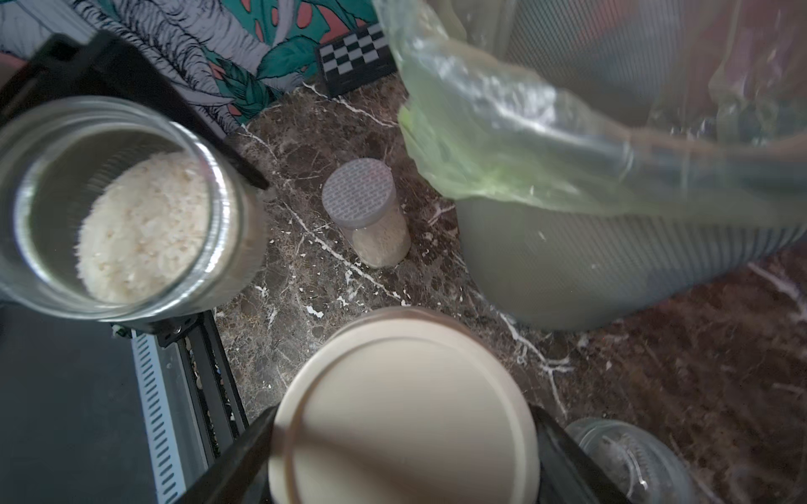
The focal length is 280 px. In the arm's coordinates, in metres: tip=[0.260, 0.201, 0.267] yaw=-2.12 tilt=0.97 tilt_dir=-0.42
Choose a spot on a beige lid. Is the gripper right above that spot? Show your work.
Beige lid: at (401, 410)
Spot straight below the gripper: (401, 420)
Error right in the image ≈ 0.003 m
Error up in the image ≈ 0.002 m
Image right, in the arm's axes = (cos(yaw), sin(yaw)) = (cos(-2.12), sin(-2.12)) = (-0.522, -0.853)
Image up, in the arm's axes = (-sin(yaw), cos(yaw)) = (0.853, -0.522)
Move = error right * image right + error up * image up = 0.003 * (-0.522, -0.853) + 0.002 * (0.853, -0.522) = (0.000, -0.004) m
Target = tip + move = (0.260, 0.201) + (0.000, -0.004) = (0.260, 0.197) m
Length of the move = sqrt(0.000^2 + (-0.004)^2) = 0.004 m
Lined up (within 0.02 m)? 0.004 < 0.02, so yes
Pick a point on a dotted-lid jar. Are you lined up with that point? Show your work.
Dotted-lid jar: at (363, 204)
Spot straight below the gripper: (401, 420)
Error right in the image ≈ -0.066 m
Error up in the image ≈ 0.192 m
Image right, in the arm's axes = (cos(yaw), sin(yaw)) = (cos(-2.12), sin(-2.12)) = (-0.522, -0.853)
Image up, in the arm's axes = (-sin(yaw), cos(yaw)) = (0.853, -0.522)
Move = error right * image right + error up * image up = -0.066 * (-0.522, -0.853) + 0.192 * (0.853, -0.522) = (0.198, -0.044) m
Target = tip + move = (0.260, 0.201) + (0.198, -0.044) = (0.458, 0.157) m
Length of the move = sqrt(0.198^2 + (-0.044)^2) = 0.203 m
Lined up (within 0.02 m)? 0.203 >= 0.02, so no
